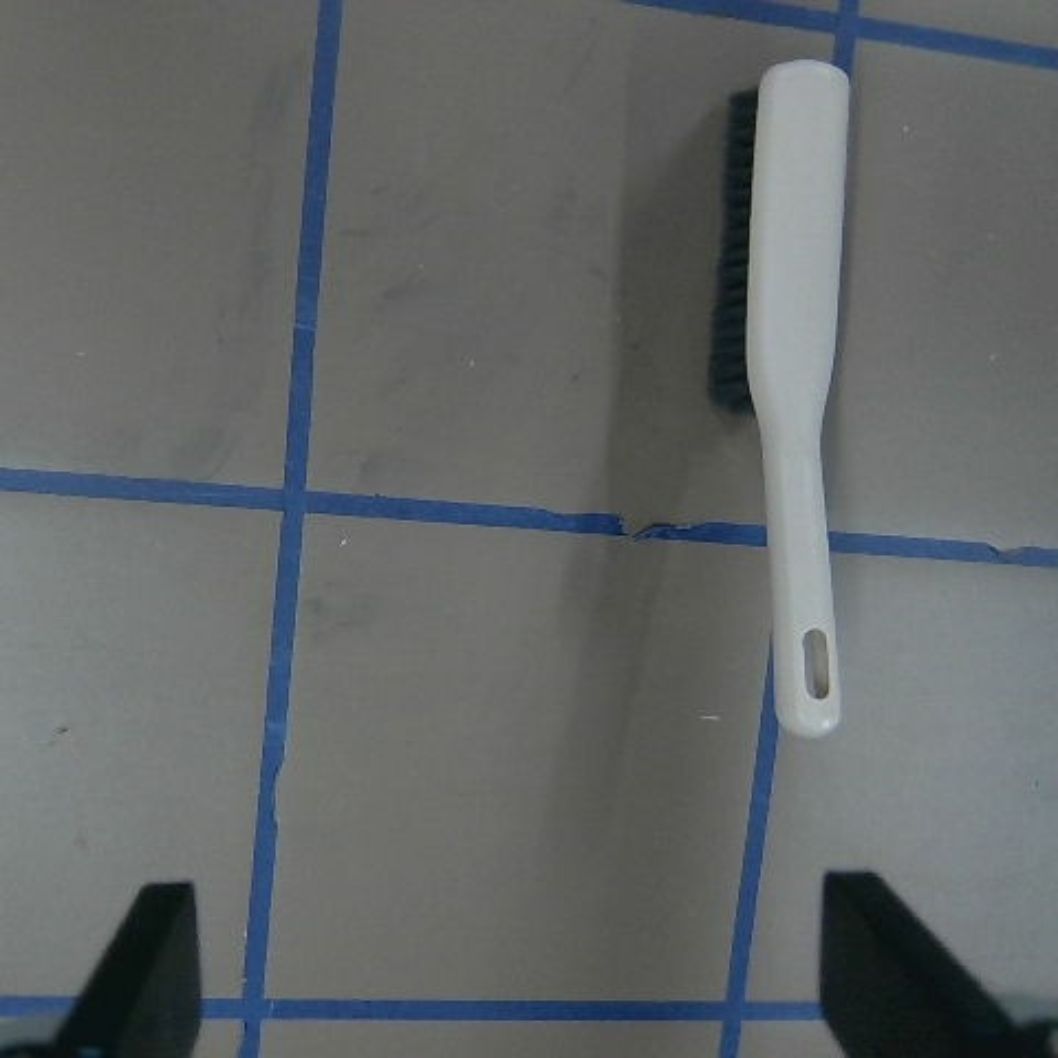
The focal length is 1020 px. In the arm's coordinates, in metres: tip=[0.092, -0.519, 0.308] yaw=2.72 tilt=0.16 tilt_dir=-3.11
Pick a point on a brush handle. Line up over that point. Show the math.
Brush handle: at (803, 100)
Where the gripper would land: (362, 640)
Offset right in the image ≈ 0.180 m
Offset up in the image ≈ 0.223 m
Image right, in the arm's axes = (cos(yaw), sin(yaw)) = (cos(2.72), sin(2.72)) = (-0.912, 0.409)
Image up, in the arm's axes = (-sin(yaw), cos(yaw)) = (-0.409, -0.912)
Move = offset right · image right + offset up · image up = 0.180 · (-0.912, 0.409) + 0.223 · (-0.409, -0.912) = (-0.255, -0.130) m
New position = tip + move = (0.092, -0.519) + (-0.255, -0.130) = (-0.163, -0.649) m
Length of the move = √((-0.255)² + (-0.130)²) = 0.286 m
Already lined up (within 0.02 m)? 0.286 ≥ 0.02, so no
